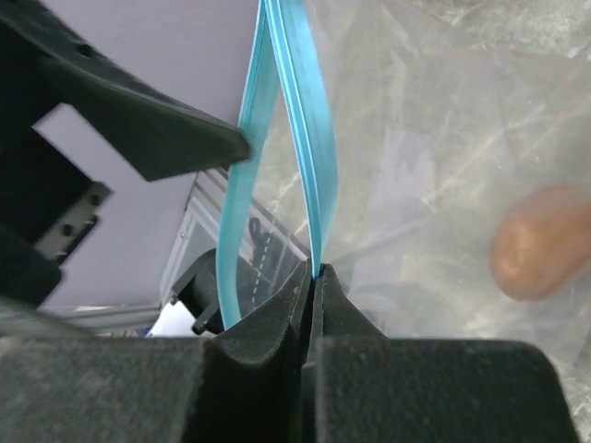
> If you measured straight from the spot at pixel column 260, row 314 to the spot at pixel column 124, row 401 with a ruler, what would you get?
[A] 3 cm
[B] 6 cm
[B] 6 cm
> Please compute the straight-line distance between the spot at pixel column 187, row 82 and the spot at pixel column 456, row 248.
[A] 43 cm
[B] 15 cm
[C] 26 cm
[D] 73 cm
[A] 43 cm
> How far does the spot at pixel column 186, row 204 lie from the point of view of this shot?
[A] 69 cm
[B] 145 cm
[A] 69 cm
